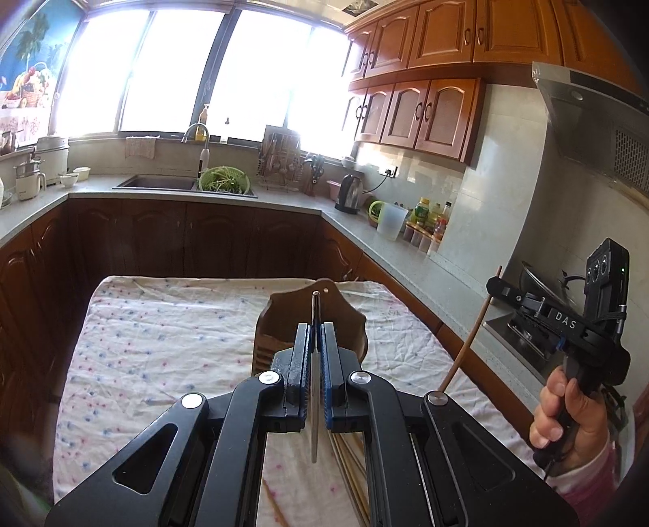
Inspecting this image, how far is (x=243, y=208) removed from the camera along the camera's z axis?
1207 mm

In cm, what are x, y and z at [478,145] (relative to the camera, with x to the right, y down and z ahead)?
(69.7, -50.3, 78.6)

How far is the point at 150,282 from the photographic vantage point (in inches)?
19.09

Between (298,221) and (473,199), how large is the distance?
2.908ft

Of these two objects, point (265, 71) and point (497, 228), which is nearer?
point (497, 228)

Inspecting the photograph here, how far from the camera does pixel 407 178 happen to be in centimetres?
148.7

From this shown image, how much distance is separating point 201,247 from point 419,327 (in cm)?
109.0

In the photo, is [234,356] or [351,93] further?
[351,93]

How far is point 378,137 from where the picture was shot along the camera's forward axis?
4.328ft

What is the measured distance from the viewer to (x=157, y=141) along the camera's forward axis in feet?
4.189

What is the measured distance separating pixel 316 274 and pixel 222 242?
1.754 ft

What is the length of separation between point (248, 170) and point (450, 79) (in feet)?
4.476

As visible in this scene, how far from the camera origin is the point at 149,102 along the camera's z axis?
1.256 m

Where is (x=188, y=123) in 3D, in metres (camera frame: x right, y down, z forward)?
(-0.911, -1.051, 1.456)

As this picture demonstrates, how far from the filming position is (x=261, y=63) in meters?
1.412

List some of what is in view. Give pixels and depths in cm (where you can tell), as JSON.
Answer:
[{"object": "tabletop", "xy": [162, 324], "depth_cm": 41.0}, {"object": "wooden utensil holder", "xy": [349, 320], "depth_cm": 35.3}, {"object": "chopstick", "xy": [467, 345]}, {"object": "thin metal utensil", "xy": [314, 389]}]

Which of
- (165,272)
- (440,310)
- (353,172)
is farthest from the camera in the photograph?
(353,172)

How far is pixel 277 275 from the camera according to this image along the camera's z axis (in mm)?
1465
